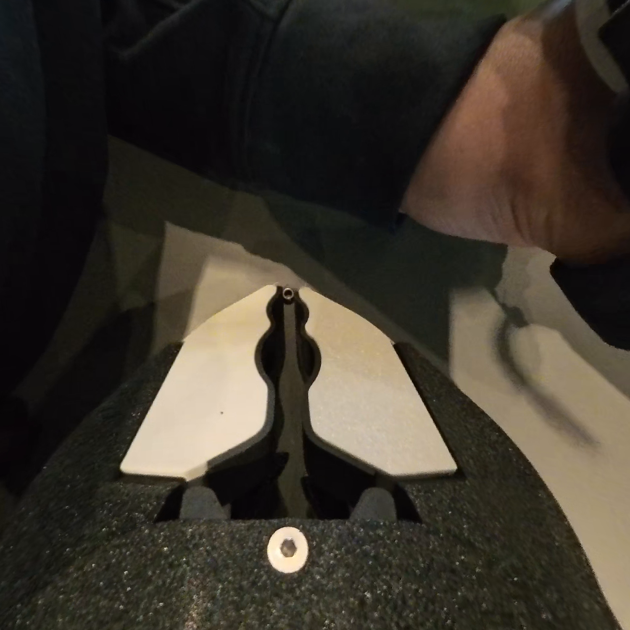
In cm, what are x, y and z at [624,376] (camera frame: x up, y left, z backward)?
(-2.5, -12.3, -14.7)

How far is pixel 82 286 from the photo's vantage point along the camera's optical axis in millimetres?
141

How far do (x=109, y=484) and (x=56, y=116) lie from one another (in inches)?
4.42

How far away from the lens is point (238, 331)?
0.321 feet

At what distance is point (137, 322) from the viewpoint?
0.456 feet

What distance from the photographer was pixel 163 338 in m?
0.138

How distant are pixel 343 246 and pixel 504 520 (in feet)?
0.385

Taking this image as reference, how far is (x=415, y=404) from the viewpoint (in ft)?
0.257

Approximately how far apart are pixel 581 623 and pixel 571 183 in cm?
7.9

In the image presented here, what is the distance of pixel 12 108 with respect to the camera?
0.252 feet

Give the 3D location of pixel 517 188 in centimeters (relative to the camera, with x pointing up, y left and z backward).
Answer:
(3.1, -4.9, -8.8)

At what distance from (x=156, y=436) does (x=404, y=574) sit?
4.9 centimetres

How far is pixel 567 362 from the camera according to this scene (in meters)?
0.147

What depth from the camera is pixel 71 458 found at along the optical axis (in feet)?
0.199

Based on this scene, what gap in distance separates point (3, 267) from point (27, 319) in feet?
0.108

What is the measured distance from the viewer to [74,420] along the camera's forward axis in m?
0.127

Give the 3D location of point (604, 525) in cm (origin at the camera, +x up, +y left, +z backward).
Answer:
(-7.6, -10.3, -13.1)

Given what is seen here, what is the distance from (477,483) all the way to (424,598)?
0.025m
